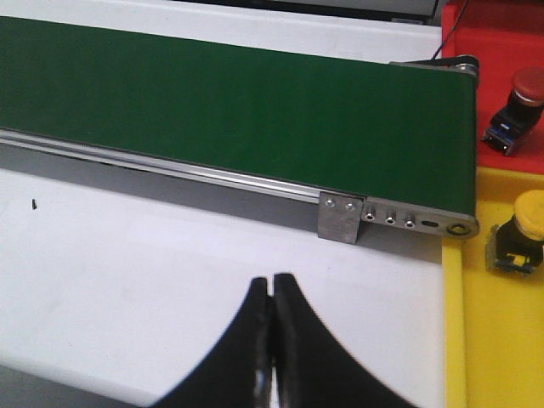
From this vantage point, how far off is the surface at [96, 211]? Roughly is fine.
16 in

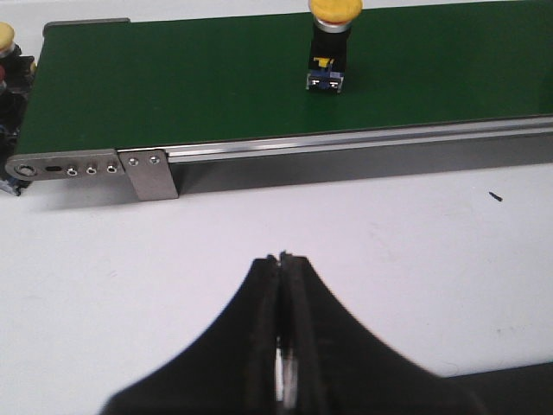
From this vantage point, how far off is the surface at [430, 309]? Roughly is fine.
13 in

